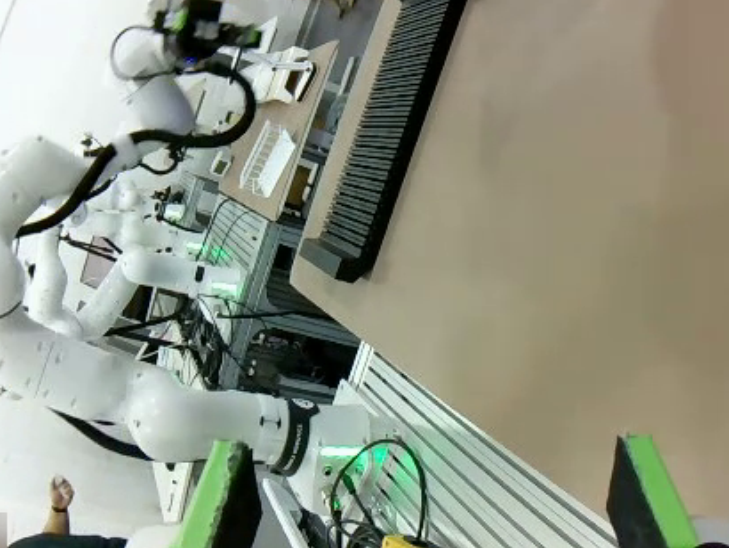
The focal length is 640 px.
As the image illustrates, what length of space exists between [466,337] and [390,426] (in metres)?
0.417

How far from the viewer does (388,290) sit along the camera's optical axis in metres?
0.818

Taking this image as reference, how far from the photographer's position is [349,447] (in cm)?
101.1

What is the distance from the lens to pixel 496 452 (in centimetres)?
78.4

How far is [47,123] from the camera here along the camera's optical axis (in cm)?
453.3

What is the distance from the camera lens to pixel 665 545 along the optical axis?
100 millimetres

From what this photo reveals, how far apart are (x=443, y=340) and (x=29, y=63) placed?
480.3 centimetres

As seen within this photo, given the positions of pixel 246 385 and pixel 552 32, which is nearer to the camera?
pixel 552 32

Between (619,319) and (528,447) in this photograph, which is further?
(528,447)

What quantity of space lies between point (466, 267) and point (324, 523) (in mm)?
641

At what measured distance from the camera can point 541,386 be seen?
1.716 ft

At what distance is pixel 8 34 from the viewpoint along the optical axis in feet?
13.553

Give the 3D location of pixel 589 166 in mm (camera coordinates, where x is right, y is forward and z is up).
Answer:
(199, 538, 96)

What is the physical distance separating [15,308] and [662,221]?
0.832 m

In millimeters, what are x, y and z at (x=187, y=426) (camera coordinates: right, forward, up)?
(-263, 903, -223)

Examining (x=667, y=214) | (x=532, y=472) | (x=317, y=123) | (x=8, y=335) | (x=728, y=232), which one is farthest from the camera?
(x=317, y=123)

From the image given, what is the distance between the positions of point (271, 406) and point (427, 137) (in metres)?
0.485

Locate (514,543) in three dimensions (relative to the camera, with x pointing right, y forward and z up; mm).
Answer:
(175, 702, -322)

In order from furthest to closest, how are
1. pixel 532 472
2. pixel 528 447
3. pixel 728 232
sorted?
pixel 532 472 → pixel 528 447 → pixel 728 232

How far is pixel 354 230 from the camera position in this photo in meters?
0.897

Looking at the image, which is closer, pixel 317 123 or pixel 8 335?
pixel 8 335

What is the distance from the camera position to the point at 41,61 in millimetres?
4326

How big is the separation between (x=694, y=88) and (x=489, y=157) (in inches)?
10.71
